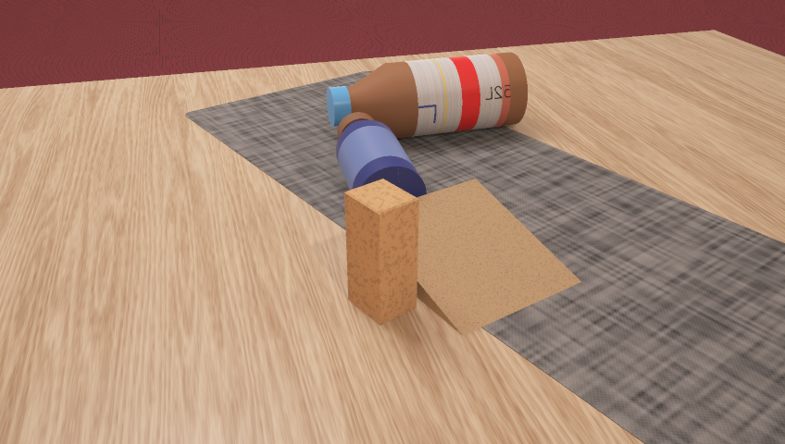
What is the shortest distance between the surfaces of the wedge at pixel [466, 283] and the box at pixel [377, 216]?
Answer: 0.2 inches
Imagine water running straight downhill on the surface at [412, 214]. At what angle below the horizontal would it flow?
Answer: 90 degrees
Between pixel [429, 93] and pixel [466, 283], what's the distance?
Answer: 8.0 inches
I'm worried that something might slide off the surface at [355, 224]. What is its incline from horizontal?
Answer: 90 degrees
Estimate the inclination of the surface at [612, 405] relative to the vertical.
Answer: 90 degrees
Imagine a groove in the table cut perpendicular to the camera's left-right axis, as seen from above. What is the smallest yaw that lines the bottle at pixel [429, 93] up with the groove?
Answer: 73 degrees
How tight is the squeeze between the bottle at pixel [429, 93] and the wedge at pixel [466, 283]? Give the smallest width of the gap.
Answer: 4.3 inches
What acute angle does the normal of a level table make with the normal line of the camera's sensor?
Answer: 60 degrees
